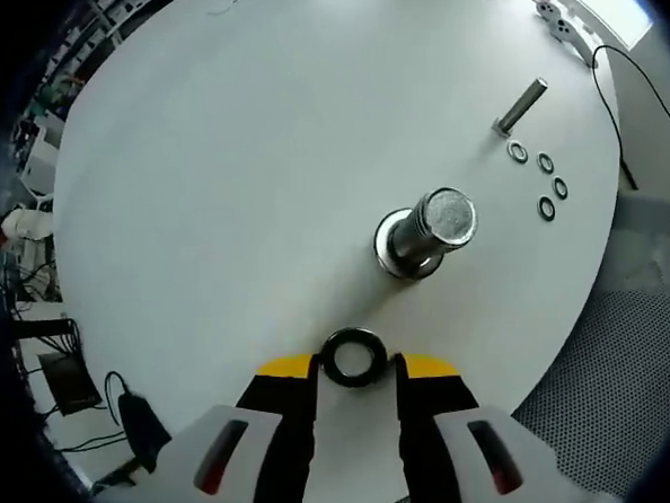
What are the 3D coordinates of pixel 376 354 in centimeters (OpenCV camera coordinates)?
(2.2, 5.6, 12.1)

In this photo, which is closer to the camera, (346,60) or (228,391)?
(228,391)

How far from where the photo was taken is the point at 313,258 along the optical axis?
0.132 meters

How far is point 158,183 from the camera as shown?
0.150 m

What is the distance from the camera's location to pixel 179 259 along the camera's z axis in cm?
13.9

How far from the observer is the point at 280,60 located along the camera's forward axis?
0.156 meters

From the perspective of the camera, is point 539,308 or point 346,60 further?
point 346,60

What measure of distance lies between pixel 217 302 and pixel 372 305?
3.72 inches

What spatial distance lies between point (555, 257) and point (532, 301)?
0.133 feet

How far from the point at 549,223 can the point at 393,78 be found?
163 mm

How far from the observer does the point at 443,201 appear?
0.209ft

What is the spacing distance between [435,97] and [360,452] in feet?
0.841

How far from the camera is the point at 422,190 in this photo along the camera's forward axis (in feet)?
0.432

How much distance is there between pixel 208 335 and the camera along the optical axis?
0.132m

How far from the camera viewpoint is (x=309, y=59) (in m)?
0.153

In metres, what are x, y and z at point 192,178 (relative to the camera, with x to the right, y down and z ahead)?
(-0.105, -0.052, 0.146)

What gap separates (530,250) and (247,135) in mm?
211

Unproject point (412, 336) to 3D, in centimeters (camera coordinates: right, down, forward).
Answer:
(4.2, 4.8, 12.2)

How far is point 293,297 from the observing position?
0.428 feet

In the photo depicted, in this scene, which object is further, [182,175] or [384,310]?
[182,175]

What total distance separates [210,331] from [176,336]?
0.111 feet
